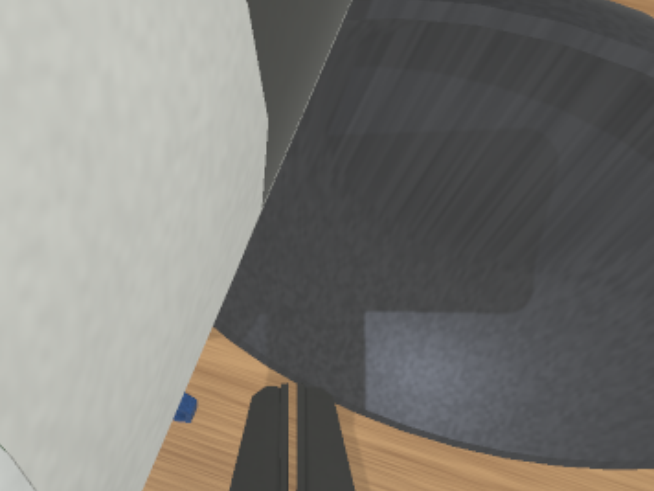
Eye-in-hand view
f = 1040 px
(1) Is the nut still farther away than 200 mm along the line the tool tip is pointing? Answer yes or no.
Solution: no
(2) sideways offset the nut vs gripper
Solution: left: 30 mm
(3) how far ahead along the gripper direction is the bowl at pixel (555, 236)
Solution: 60 mm
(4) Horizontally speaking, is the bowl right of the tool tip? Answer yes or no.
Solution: yes
